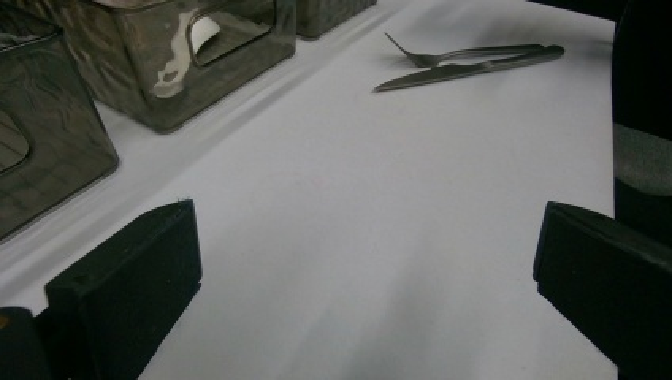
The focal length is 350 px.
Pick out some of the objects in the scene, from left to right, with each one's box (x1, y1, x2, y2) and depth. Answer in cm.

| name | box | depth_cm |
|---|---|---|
| transparent gray plastic bin | [0, 3, 117, 241] | 16.2 |
| transparent gray plastic bin | [0, 0, 296, 133] | 19.4 |
| metal knife | [374, 46, 564, 92] | 34.6 |
| metal fork | [385, 33, 544, 68] | 31.8 |

